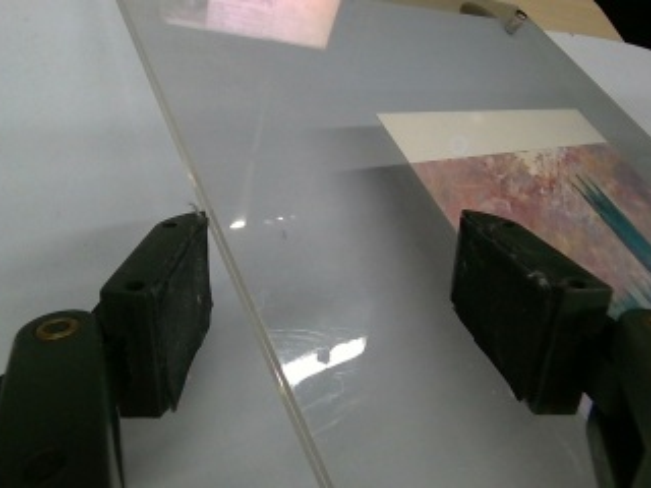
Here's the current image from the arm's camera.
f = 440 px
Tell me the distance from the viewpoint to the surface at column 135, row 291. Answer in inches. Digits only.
2.6
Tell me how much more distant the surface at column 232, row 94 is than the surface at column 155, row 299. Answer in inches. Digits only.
3.5
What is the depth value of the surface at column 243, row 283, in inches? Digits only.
5.0
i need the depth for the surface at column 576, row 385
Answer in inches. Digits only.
3.1
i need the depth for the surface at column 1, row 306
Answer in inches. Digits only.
3.8
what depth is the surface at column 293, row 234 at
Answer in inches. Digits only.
5.6
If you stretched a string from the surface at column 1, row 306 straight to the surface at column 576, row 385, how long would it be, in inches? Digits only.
4.7
